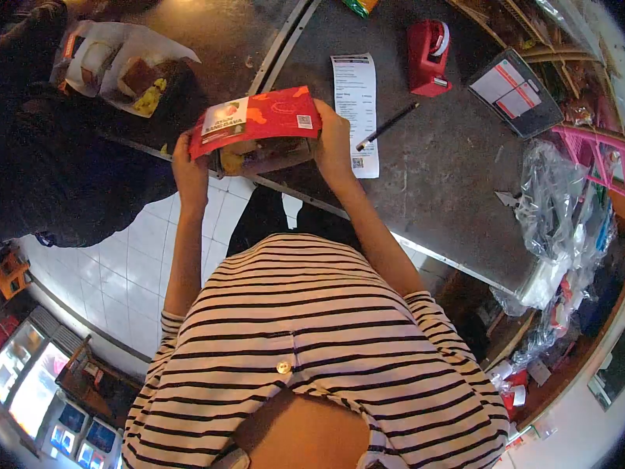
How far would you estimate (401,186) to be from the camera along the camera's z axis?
0.46m

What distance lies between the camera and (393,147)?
432 mm

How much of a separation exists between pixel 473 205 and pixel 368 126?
13.12 inches

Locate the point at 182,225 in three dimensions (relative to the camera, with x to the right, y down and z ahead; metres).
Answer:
(-0.173, -0.011, 0.288)

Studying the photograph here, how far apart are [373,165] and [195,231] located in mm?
335

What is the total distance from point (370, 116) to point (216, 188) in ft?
3.31

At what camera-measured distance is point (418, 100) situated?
1.309 ft

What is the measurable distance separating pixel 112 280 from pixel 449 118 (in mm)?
2164

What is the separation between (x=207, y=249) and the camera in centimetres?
132.8

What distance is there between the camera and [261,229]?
2.044ft

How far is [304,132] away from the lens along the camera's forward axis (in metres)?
0.28

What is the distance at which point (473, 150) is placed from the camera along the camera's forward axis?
44.7 centimetres

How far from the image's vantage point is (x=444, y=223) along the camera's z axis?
505mm

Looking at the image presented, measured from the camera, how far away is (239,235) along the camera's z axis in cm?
55.7

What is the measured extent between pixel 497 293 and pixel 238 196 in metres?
1.33

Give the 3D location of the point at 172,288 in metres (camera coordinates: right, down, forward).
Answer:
(-0.199, 0.076, 0.295)

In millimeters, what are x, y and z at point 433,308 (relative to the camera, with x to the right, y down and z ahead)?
(162, 99, 284)

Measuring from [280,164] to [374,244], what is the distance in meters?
0.21
